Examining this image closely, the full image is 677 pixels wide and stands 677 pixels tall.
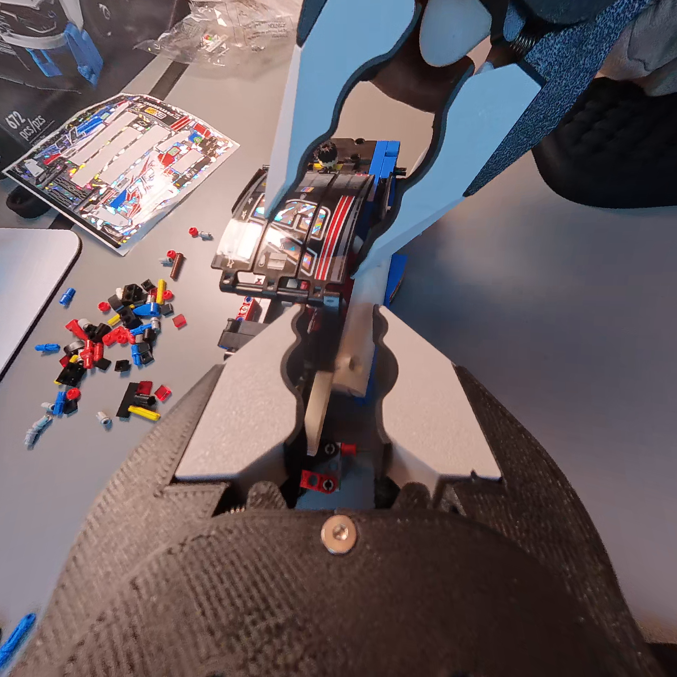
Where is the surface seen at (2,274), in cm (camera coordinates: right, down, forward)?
(-31.2, -5.9, 27.4)

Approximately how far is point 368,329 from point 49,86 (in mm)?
474

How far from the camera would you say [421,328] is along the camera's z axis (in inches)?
7.65

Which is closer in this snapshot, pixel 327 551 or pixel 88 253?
pixel 327 551

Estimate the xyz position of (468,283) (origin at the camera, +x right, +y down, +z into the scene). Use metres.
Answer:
(0.091, -0.038, 0.201)

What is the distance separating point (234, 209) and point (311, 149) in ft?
0.24

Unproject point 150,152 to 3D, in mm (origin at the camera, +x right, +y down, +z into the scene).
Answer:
(-190, -189, 295)

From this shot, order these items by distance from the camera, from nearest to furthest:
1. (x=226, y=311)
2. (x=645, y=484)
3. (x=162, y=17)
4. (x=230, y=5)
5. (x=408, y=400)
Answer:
(x=408, y=400) → (x=645, y=484) → (x=226, y=311) → (x=230, y=5) → (x=162, y=17)

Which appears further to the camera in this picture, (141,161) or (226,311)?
(141,161)

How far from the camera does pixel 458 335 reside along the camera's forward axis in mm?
188

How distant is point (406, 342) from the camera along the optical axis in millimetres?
105

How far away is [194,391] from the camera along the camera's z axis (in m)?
0.09

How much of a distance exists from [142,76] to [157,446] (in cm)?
55.2

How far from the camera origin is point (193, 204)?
27.9 cm

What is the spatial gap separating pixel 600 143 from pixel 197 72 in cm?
45.9

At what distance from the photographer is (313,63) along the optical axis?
0.10 m

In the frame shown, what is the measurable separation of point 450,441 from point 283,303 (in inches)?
5.07

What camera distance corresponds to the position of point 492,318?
189mm

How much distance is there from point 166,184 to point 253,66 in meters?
0.21

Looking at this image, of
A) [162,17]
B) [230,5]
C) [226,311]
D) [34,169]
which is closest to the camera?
[226,311]

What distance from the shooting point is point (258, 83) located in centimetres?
34.4

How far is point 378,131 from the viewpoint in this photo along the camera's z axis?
10.91 inches

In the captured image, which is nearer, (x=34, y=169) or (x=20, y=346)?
(x=20, y=346)
